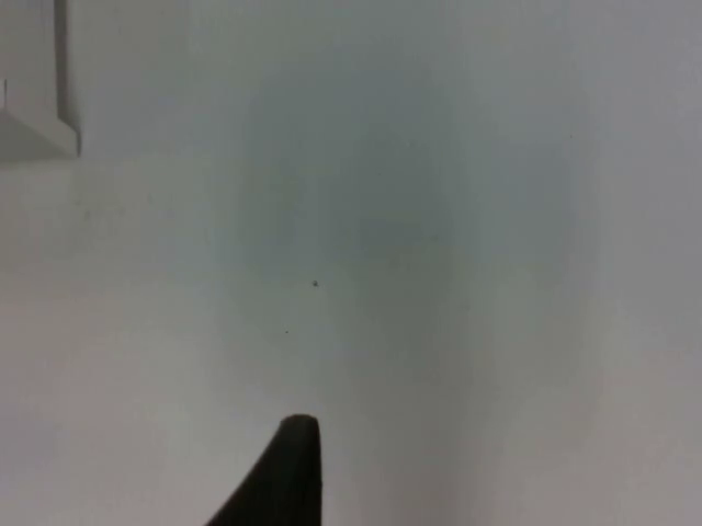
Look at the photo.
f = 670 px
the spot at (653, 438) z distance from camera - 0.321 meters.
est. distance the spot at (653, 438) to the spot at (108, 139) - 0.299 meters.
camera-to-spot at (217, 48) distance - 0.336 meters.
the spot at (108, 139) z-depth - 0.328 meters.
